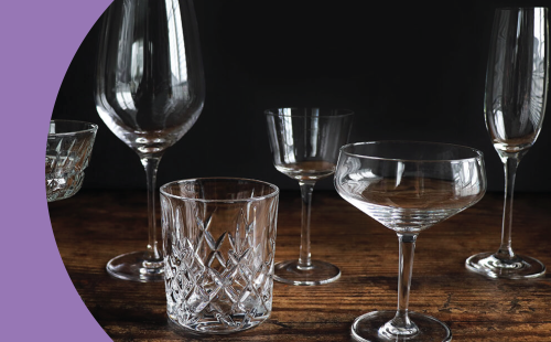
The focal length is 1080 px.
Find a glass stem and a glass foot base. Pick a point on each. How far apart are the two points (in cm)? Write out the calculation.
Glass stem: pixel (151, 206), depth ≈ 89.7 cm
Glass foot base: pixel (505, 267), depth ≈ 88.8 cm
Gap in the image plane ≈ 29.6 cm
Depth gap = 89.7 - 88.8 = 0.9 cm
Straight-line distance = sqrt(gap in the image plane^2 + depth gap^2) = sqrt(29.6^2 + 0.9^2) = 29.6 cm
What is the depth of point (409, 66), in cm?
111.8
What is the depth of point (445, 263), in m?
0.889
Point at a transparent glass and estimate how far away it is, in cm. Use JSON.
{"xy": [308, 166], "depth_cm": 86.4}
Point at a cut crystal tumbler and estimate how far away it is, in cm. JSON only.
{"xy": [218, 253], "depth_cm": 75.6}
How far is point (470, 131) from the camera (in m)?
1.139
